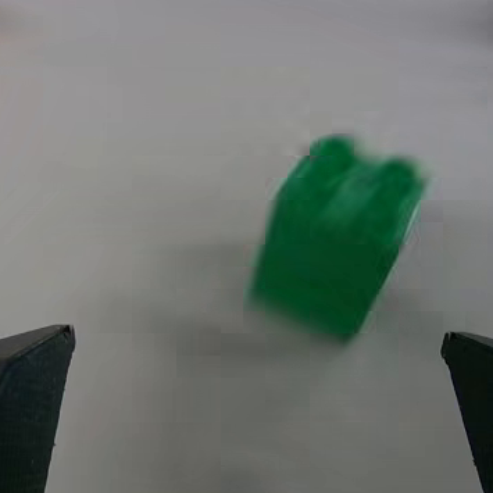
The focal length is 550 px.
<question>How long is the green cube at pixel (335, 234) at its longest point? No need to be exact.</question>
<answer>about 5 cm</answer>
